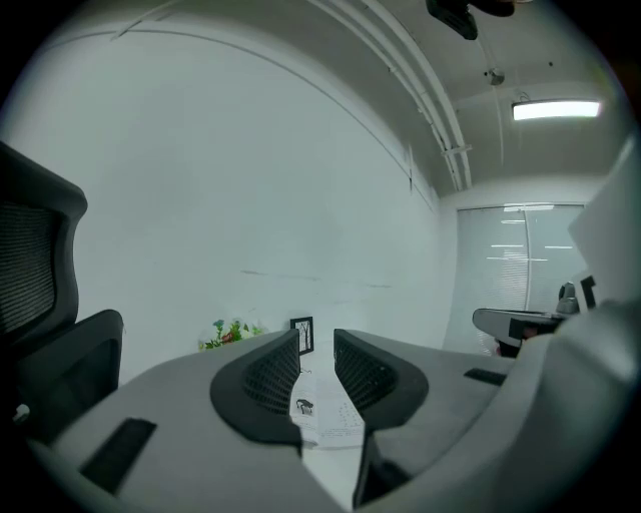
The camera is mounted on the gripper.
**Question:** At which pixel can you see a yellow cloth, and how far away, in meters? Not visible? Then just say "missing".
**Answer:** missing

**Question:** Locate a wall and estimate the distance from the camera (meters). Not visible? Then just say "missing".
**Answer:** 250,199, 0.490 m

